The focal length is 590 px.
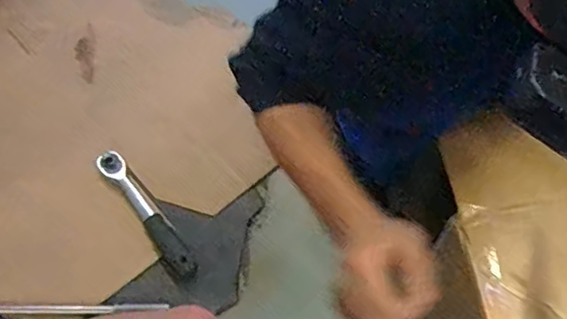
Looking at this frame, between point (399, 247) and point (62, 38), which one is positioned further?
point (62, 38)

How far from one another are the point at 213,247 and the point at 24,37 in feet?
1.819

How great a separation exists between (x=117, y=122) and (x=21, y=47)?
254mm

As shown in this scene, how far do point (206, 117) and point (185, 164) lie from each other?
0.297 ft

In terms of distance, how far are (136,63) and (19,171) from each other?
26.8 cm

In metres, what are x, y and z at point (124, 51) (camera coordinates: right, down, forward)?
(-0.282, -0.191, 1.049)

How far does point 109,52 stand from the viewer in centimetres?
103.8

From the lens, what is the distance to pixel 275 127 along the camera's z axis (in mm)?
630

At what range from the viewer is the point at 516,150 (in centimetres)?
63.8

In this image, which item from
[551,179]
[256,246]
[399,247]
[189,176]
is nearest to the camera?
[399,247]

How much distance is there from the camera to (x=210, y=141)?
3.437ft

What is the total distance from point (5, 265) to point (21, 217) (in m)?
0.094

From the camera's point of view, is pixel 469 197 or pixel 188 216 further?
pixel 188 216

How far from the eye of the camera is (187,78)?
1.061 m

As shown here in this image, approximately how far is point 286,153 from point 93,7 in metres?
0.643

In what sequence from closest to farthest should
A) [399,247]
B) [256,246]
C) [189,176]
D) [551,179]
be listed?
[399,247] → [551,179] → [256,246] → [189,176]

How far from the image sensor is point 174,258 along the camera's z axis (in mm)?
859

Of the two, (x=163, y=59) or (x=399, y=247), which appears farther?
(x=163, y=59)

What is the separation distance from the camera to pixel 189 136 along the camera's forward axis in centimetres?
104.3

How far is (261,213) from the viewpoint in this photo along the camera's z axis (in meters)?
0.917

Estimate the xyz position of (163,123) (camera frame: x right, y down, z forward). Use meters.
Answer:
(-0.208, -0.063, 1.033)

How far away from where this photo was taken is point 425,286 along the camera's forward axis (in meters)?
0.466

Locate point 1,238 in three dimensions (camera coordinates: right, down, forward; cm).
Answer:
(-48.5, 13.6, 101.9)
